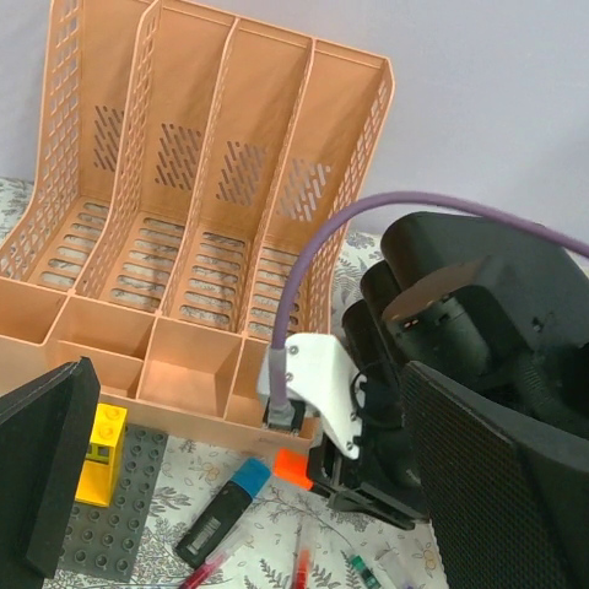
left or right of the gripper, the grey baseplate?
left
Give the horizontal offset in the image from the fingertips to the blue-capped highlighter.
2.3 centimetres left
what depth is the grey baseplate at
41.4 centimetres
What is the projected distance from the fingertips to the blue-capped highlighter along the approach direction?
6.4 centimetres
